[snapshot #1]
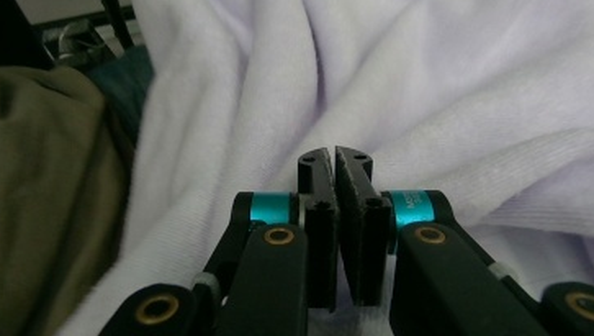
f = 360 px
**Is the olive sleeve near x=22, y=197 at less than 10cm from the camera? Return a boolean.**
false

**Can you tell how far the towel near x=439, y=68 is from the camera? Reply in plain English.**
It's about 19.0cm away.

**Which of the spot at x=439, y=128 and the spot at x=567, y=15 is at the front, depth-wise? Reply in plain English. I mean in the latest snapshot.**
the spot at x=439, y=128

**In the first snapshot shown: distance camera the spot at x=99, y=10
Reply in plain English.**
Looks like 127.9cm.

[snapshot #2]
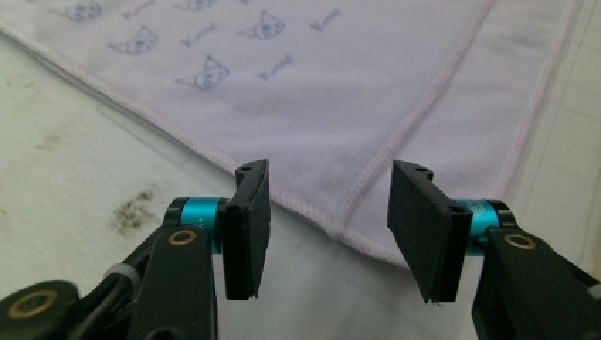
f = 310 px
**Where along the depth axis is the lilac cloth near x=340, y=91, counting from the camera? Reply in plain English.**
Maybe 17.4cm.

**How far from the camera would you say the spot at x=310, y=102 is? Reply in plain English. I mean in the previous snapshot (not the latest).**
It's 17.9cm away.

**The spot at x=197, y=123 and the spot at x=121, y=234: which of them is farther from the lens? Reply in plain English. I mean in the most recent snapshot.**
The more distant is the spot at x=197, y=123.

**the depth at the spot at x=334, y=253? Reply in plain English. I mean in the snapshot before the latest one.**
Roughly 8.3cm.

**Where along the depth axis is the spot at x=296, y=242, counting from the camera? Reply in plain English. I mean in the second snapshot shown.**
Approximately 12.8cm.

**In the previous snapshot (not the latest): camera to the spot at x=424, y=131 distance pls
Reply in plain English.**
That's 15.5cm.

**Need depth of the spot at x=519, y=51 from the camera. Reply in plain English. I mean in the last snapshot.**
Somewhere near 18.4cm.

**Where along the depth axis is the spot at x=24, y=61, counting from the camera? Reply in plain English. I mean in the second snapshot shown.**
Looks like 20.1cm.

